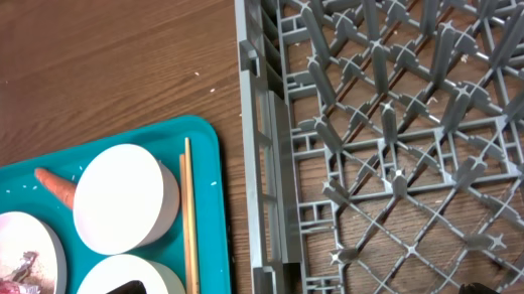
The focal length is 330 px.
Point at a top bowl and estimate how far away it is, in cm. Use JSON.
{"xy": [126, 197], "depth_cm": 38.9}
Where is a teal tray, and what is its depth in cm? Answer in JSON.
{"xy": [159, 137], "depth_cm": 40.6}
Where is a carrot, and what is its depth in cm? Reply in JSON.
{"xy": [58, 185], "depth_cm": 41.3}
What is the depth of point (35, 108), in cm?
49.2
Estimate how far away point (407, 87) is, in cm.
33.1
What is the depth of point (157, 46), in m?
0.45
